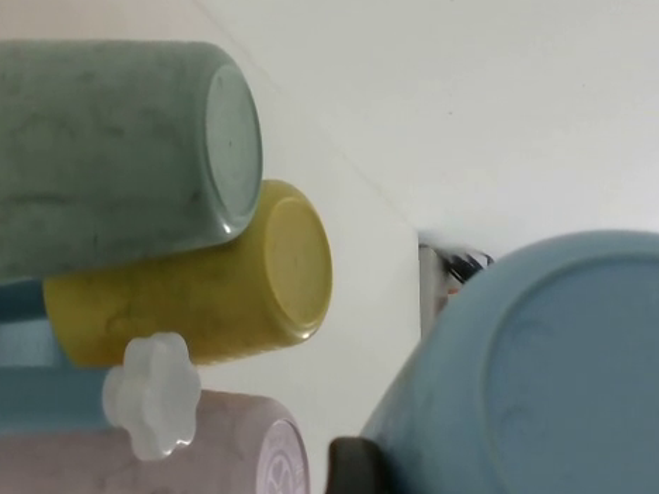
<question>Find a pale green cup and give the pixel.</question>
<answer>(73,156)</answer>
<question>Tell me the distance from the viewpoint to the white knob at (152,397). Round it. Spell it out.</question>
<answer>twenty centimetres</answer>
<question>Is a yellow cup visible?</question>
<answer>yes</answer>
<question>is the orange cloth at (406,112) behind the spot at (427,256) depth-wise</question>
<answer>not visible</answer>
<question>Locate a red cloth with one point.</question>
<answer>not in view</answer>
